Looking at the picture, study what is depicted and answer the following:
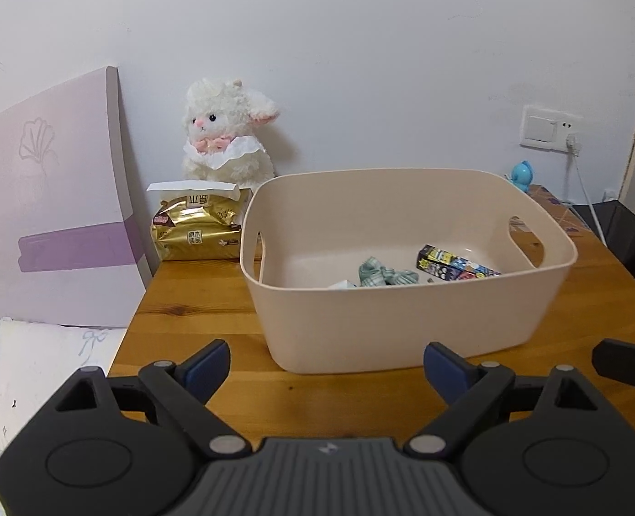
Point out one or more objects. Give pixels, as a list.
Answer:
- checked scrunchie (385, 276)

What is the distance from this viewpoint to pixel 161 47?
0.484 m

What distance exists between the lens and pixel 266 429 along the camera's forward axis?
263 mm

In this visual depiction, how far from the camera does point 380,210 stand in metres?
0.415

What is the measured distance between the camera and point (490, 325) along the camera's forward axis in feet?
0.858

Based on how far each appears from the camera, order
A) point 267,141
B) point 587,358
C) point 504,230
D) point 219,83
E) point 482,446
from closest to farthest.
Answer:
point 482,446, point 587,358, point 504,230, point 219,83, point 267,141

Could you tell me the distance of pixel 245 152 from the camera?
48.2 centimetres

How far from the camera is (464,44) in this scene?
0.490 metres

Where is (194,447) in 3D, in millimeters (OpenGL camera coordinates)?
(-26, -39, -60)

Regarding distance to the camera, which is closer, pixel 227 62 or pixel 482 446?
pixel 482 446

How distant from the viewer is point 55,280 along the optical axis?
2.060 ft

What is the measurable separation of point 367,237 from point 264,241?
0.139 m

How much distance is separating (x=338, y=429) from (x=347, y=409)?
0.021 m

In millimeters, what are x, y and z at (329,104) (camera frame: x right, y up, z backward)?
(20, 274, -568)

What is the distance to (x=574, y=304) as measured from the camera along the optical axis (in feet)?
1.148

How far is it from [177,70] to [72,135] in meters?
0.237

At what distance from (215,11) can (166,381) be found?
0.604m
